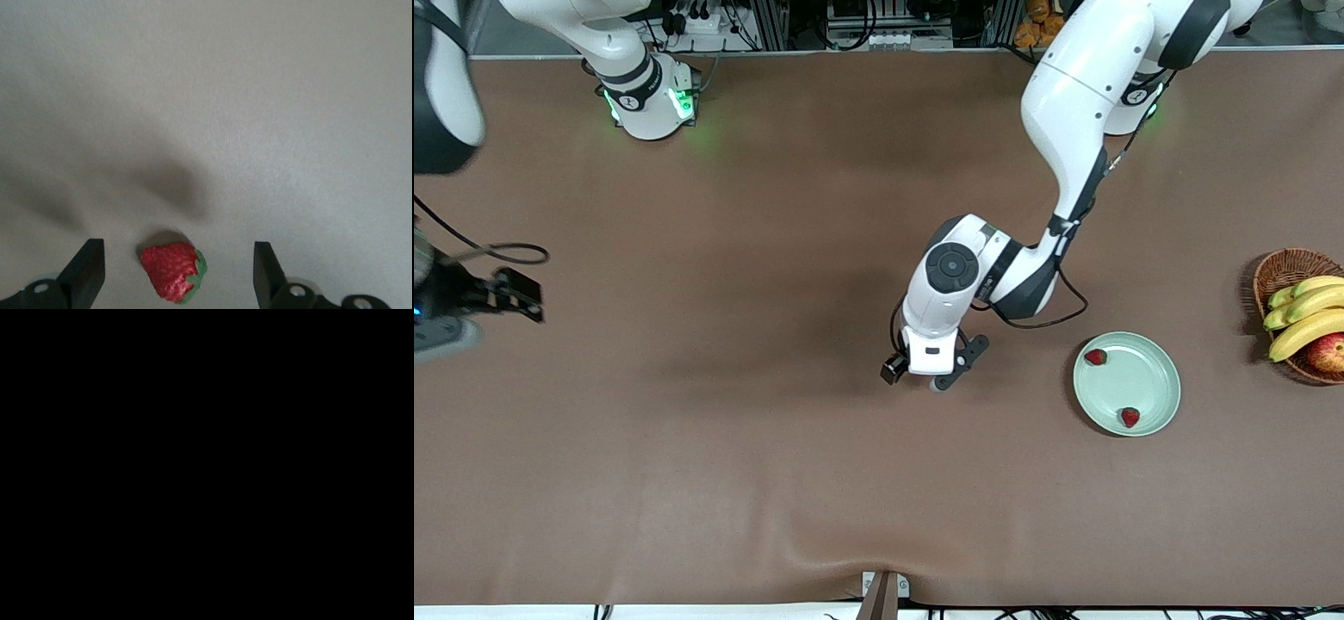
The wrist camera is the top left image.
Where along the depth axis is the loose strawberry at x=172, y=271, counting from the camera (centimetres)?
The estimated depth of the loose strawberry at x=172, y=271 from the camera is 17.1 cm.
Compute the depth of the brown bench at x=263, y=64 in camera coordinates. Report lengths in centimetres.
The brown bench at x=263, y=64 sits 18.1 cm from the camera.
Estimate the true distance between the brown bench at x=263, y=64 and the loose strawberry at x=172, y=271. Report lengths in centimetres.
Measured point to point, the brown bench at x=263, y=64 and the loose strawberry at x=172, y=271 are 12.3 cm apart.
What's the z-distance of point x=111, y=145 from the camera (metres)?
The estimated depth of point x=111, y=145 from the camera is 0.174 m.
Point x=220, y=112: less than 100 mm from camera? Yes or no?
No.
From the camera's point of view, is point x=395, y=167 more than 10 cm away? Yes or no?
Yes.
